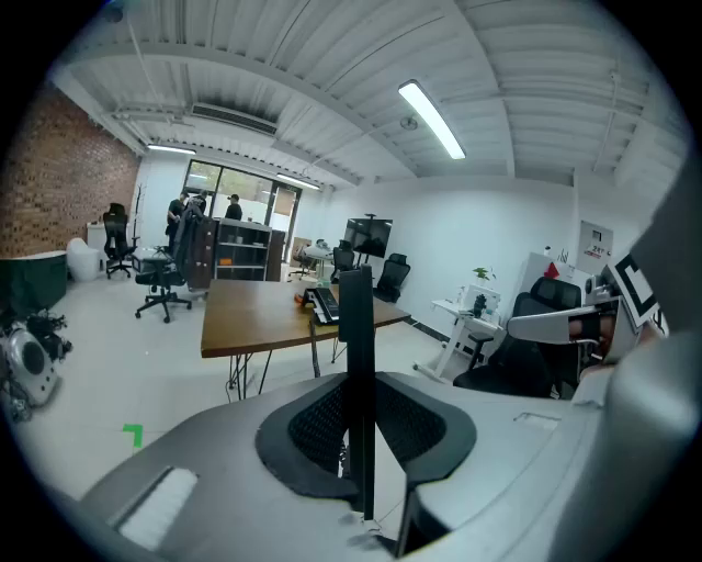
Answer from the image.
Say which is nearer to the lens: the spot at (263, 220) or the handset at pixel (326, 303). Answer: The handset at pixel (326, 303) is the nearer one.
Say which is nearer to the lens: the spot at (224, 149) or the spot at (468, 294). Answer: The spot at (468, 294) is the nearer one.
Say which is nearer to the lens: the spot at (240, 148) or the spot at (298, 321). Answer: The spot at (298, 321) is the nearer one.
From this vantage point, how far off is the spot at (431, 200)? No need to be exact. Answer: The spot at (431, 200) sits about 2.3 meters away.
What's the depth to the spot at (428, 319)? No need to be exact. Answer: Depth: 2.3 meters.
